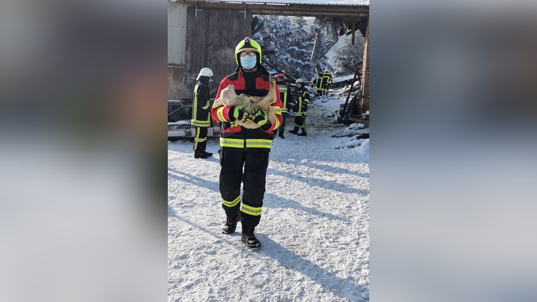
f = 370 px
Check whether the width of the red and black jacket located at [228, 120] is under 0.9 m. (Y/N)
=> Y
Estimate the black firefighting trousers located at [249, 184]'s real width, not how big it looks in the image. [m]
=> 0.4
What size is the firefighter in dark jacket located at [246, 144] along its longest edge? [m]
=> 1.8
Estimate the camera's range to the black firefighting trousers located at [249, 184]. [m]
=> 3.3
